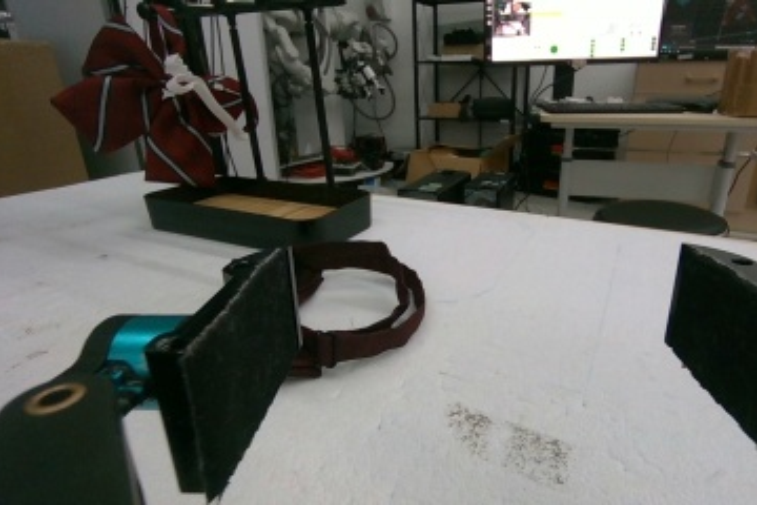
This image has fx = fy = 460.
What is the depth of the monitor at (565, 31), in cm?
156.9
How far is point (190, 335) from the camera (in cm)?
6.2
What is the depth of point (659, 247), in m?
0.373
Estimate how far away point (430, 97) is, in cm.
347.8
